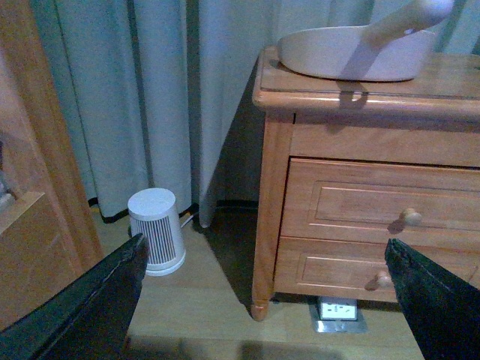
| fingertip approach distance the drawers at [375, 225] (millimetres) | 280 |
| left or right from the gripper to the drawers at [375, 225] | right |
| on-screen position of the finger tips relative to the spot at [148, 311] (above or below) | above |
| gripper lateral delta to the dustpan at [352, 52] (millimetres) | right 137 |
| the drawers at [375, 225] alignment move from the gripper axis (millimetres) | right 196, down 209 |
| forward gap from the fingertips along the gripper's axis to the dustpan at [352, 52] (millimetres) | 336 |
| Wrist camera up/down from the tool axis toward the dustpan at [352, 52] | up |
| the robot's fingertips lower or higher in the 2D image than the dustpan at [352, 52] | lower |
